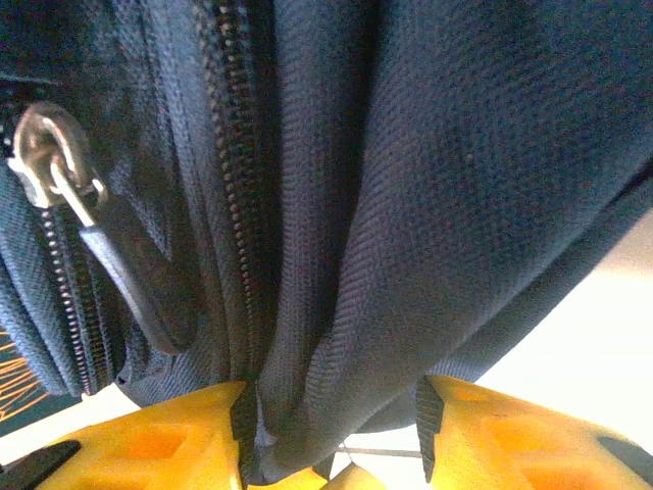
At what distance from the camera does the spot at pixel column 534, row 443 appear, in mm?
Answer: 66 mm.
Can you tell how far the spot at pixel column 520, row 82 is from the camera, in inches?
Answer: 2.0 in.
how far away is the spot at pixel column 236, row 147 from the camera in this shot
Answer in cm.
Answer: 6.7 cm.
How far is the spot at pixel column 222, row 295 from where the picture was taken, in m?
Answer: 0.082 m.
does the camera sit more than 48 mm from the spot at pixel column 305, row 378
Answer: Yes.
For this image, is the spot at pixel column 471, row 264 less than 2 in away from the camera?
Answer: No.
